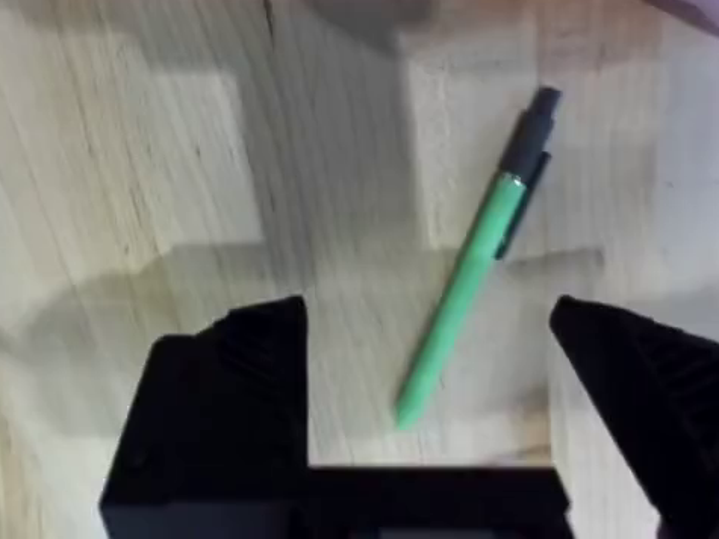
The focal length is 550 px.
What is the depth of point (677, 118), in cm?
20.9
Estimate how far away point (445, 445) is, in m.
0.252
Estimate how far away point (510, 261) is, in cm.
22.2
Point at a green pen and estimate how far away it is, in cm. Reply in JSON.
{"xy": [526, 159], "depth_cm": 20.0}
